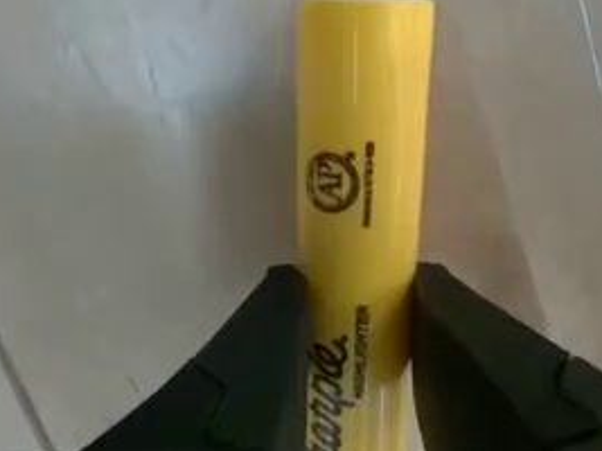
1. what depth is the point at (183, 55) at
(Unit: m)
Approx. 0.108 metres
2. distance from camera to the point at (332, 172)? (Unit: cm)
Approx. 9.3 centimetres
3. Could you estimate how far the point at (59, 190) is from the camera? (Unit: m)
Approx. 0.115 metres
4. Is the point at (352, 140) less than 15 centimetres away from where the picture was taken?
Yes
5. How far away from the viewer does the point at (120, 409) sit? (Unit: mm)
Approx. 125 millimetres
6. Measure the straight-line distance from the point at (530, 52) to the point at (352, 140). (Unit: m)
Approx. 0.035 metres
